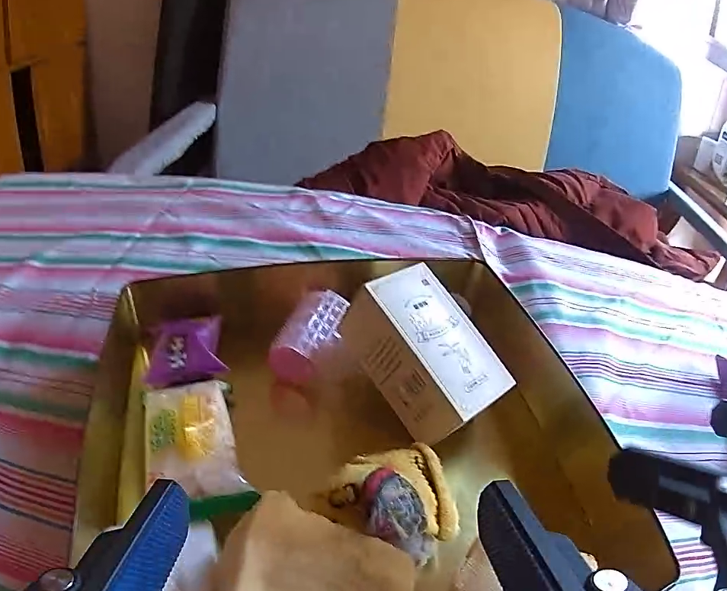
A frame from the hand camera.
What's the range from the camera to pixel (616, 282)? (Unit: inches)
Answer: 19.6 in
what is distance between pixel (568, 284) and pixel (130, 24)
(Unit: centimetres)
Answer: 133.5 cm
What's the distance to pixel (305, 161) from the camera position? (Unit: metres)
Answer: 1.035 m
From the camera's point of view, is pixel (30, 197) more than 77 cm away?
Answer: no
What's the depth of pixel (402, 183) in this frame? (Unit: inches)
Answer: 25.3 in
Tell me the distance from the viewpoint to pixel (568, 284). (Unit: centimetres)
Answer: 46.8 cm
